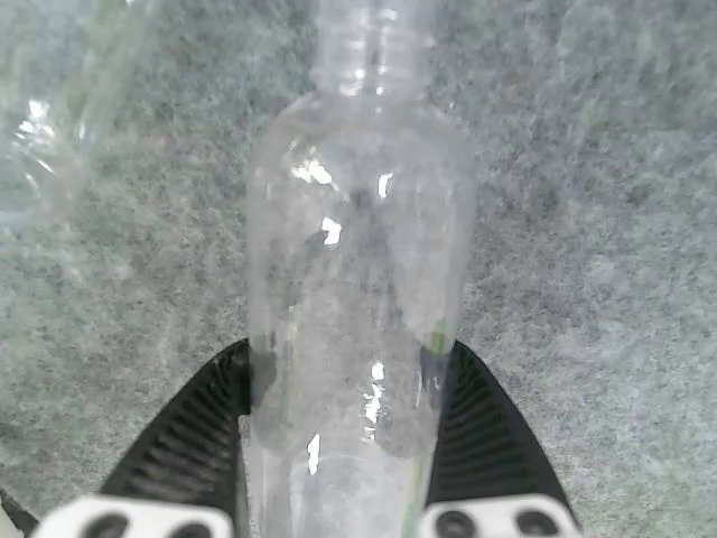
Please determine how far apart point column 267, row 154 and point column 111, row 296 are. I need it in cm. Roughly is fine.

6

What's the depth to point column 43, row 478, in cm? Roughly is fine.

15

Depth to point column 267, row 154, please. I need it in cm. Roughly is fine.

12

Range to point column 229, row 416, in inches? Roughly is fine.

4

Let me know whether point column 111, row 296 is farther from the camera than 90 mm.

Yes

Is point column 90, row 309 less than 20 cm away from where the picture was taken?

Yes

